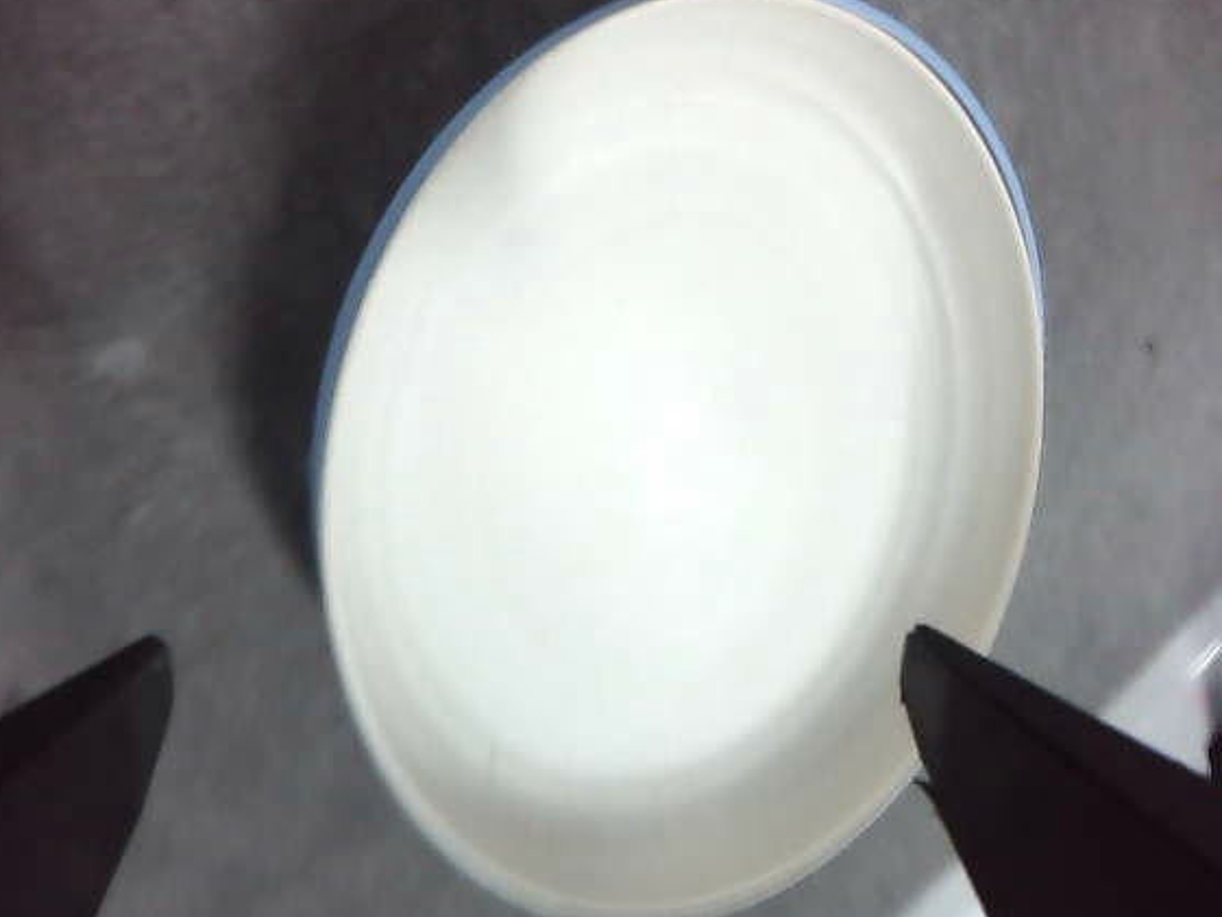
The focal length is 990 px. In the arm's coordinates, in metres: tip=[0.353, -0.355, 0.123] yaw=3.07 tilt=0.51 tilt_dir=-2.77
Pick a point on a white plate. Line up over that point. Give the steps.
White plate: at (700, 465)
Spot straight below the gripper: (356, 516)
Gap right in the image ~ 0.090 m
Gap up in the image ~ -0.001 m
Image right, in the arm's axes = (cos(yaw), sin(yaw)) = (cos(3.07), sin(3.07)) = (-0.997, 0.072)
Image up, in the arm's axes = (-sin(yaw), cos(yaw)) = (-0.072, -0.997)
Move = gap right * image right + gap up * image up = 0.090 * (-0.997, 0.072) + (-0.001) * (-0.072, -0.997) = (-0.090, 0.007) m
New position = tip + move = (0.353, -0.355) + (-0.090, 0.007) = (0.263, -0.348) m
Distance to move = sqrt((-0.090)**2 + 0.007**2) = 0.090 m
Already lined up (within 0.02 m)? 0.090 >= 0.02, so no
